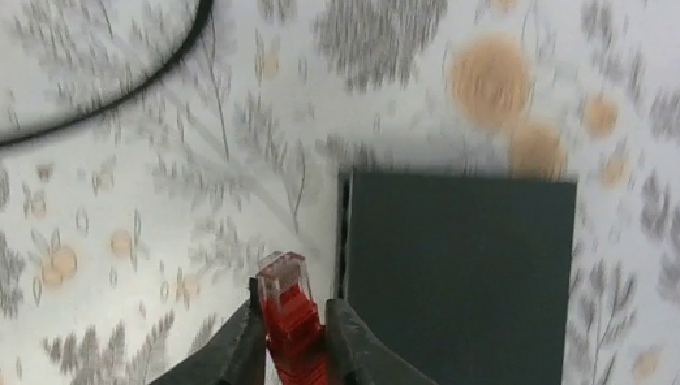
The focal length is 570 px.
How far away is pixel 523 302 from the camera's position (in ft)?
0.79

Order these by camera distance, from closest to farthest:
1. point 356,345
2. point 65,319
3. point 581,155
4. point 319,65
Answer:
point 356,345, point 65,319, point 319,65, point 581,155

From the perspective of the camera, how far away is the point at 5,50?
0.21 meters

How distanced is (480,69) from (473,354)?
0.415 feet

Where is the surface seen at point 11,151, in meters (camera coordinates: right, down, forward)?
(-0.130, -0.016, 0.215)

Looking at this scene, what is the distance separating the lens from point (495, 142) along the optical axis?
26.7cm

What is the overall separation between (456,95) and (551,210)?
0.07 m

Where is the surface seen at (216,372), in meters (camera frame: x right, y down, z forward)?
(-0.021, 0.030, 0.090)

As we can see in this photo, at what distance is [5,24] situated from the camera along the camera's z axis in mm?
215

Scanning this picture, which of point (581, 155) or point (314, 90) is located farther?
point (581, 155)

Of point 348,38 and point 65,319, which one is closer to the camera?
point 65,319

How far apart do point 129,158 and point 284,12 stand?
8.9 cm

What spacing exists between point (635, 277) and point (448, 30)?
0.15 metres

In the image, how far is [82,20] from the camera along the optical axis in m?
0.22

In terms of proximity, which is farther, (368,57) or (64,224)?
(368,57)

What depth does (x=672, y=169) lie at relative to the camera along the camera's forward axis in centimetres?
29.0

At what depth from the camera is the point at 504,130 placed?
26.8cm

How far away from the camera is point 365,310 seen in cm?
22.5

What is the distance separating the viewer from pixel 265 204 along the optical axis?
240mm

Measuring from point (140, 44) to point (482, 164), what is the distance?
0.518 ft

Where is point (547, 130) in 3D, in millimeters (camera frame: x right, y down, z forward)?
(96, -28, 273)

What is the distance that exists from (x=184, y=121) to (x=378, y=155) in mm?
85

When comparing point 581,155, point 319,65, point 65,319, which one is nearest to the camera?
point 65,319
